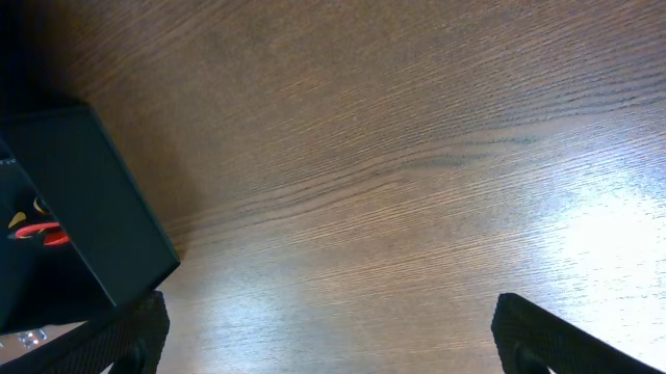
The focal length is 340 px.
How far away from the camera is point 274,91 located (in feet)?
0.88

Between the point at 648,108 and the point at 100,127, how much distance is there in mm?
435

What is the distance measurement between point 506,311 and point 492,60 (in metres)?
0.19

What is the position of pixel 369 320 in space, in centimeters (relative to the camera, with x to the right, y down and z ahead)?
(4.0, 13.5, 33.8)

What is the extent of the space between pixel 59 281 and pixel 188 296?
175mm

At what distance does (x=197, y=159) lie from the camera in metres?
0.31

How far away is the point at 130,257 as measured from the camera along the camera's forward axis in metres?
0.31

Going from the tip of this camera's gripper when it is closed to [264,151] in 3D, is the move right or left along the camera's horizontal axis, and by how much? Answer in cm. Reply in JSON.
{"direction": "left", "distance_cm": 5.6}

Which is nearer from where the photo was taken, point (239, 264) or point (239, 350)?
point (239, 264)

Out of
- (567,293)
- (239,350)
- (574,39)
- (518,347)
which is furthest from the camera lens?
(239,350)

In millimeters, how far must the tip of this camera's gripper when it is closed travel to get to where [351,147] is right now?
191

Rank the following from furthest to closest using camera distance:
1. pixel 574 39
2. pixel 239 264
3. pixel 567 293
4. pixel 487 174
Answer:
pixel 239 264 > pixel 567 293 > pixel 487 174 > pixel 574 39

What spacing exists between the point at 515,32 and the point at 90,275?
49.5cm

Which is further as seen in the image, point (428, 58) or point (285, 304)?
point (285, 304)

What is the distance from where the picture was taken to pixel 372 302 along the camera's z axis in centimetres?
32.9

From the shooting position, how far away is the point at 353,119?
264 millimetres

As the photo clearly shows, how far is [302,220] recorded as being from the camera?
31.0 cm

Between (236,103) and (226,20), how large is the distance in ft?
0.21

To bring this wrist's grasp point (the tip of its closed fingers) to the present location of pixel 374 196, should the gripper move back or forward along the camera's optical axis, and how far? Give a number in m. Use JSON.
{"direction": "forward", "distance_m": 0.190}

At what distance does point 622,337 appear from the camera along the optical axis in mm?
283

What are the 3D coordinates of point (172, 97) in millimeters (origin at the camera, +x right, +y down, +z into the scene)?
(-137, -77, 292)

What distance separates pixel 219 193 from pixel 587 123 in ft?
0.98

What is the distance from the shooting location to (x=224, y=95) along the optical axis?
0.28 meters

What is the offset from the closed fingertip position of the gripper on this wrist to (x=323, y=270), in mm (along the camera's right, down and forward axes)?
(-6, 47, 232)

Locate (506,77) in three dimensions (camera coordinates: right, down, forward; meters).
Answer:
(0.120, -0.074, 0.229)

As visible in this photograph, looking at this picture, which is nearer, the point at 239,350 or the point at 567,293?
the point at 567,293

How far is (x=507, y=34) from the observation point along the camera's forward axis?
0.22m
